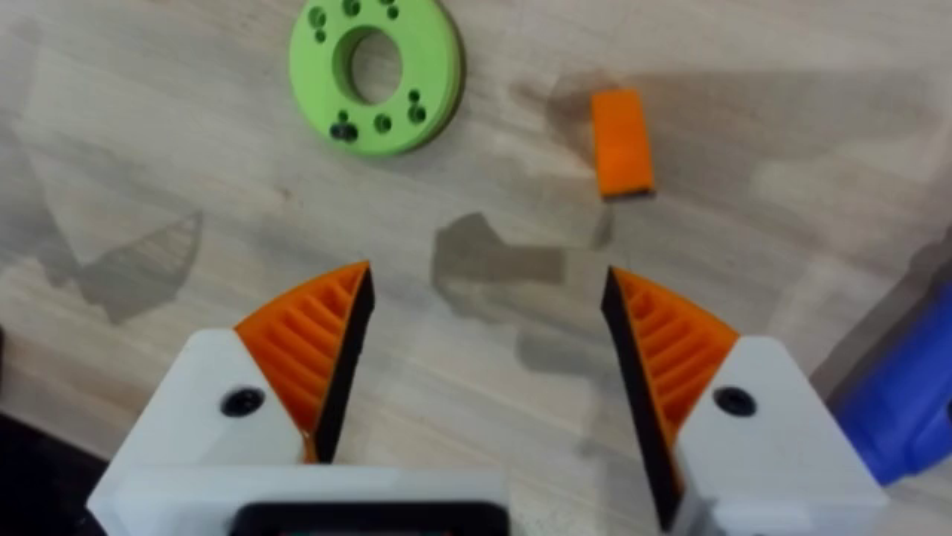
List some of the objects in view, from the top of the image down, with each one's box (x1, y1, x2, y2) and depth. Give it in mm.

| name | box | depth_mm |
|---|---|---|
| green ring with holes | [290, 0, 463, 155] | 274 |
| orange rectangular block | [592, 89, 654, 198] | 207 |
| blue plastic object | [833, 284, 952, 485] | 253 |

